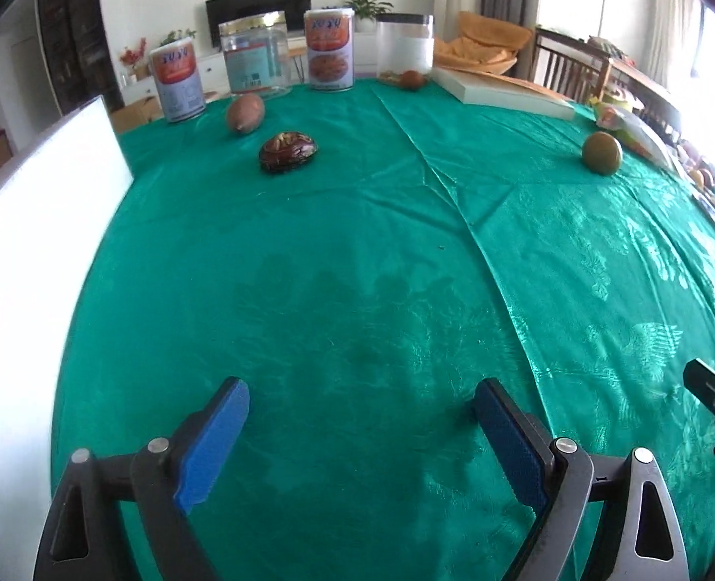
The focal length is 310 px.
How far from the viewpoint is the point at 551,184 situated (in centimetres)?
21.4

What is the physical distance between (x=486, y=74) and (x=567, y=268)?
39.0 centimetres

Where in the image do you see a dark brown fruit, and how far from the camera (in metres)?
(287,151), 0.206 metres

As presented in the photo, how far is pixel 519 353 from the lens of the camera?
125mm

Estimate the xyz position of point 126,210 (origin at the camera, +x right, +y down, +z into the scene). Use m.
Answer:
(-0.201, -0.071, 0.206)

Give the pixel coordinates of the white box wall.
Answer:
(23, 225)

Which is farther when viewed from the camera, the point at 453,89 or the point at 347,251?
the point at 453,89

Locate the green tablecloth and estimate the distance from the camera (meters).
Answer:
(363, 291), 0.148 meters

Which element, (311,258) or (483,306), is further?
(311,258)

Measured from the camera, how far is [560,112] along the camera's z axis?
33.6 cm

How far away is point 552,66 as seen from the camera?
1378 mm

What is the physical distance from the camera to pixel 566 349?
0.408 ft

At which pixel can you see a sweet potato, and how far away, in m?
(247, 112), 0.248 m

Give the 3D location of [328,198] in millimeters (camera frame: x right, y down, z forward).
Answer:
(-19, -60, 195)

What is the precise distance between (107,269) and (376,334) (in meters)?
0.190

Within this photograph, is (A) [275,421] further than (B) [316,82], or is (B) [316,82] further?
(B) [316,82]

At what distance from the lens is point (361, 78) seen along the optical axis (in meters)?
0.402

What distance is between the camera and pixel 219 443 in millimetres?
83

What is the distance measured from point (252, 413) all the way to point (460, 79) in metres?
0.449

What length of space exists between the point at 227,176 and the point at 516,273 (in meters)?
0.219

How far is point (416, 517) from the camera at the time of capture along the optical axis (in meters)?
0.087
